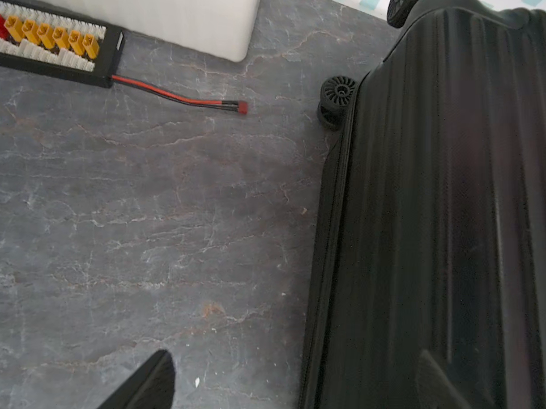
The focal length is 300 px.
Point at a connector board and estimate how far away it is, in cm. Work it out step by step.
Position in the image: (0, 31)
Edges: (26, 71), (41, 8)
Apparent size = √((41 − 26)² + (71 − 8)²) = 65 px
Real size ≈ 6.9 cm
Depth = focal length × real size ÷ apparent size = 300 × 6.9 ÷ 65 = 31.8 cm
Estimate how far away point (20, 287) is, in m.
0.256
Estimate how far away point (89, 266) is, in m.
0.275
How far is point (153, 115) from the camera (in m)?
0.333
